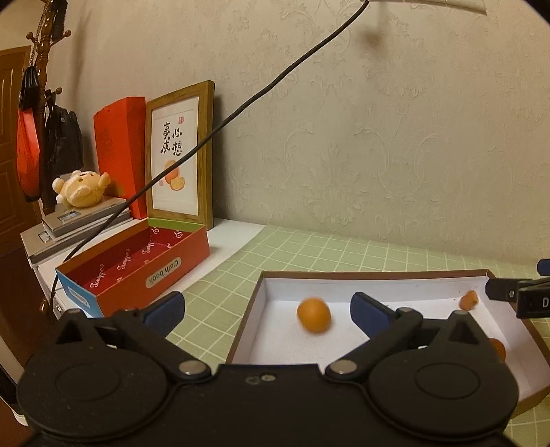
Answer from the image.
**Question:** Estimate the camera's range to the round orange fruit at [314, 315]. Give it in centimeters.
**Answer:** 27.1 cm

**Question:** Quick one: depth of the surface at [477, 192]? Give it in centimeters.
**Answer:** 35.4 cm

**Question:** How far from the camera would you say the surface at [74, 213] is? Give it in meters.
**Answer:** 0.586 m

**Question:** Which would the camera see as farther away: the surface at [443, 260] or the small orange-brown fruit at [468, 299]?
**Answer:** the surface at [443, 260]

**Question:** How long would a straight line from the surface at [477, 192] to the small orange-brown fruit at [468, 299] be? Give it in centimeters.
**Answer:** 22.5 cm

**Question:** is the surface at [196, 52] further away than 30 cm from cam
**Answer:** yes

